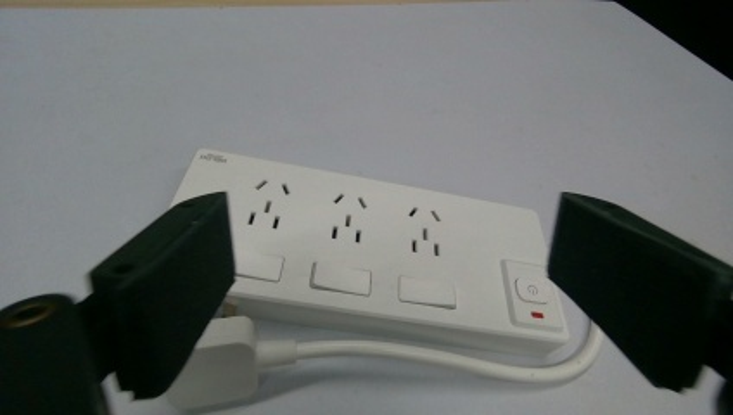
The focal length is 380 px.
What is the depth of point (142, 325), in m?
0.064
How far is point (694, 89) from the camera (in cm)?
45.0
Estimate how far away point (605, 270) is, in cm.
8.3
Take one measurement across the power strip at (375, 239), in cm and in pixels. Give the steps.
Real span ≈ 8.7 cm
Endpoints: (359, 331), (386, 184)
Apparent span = √((386 − 359)² + (331 − 184)²) = 149 px
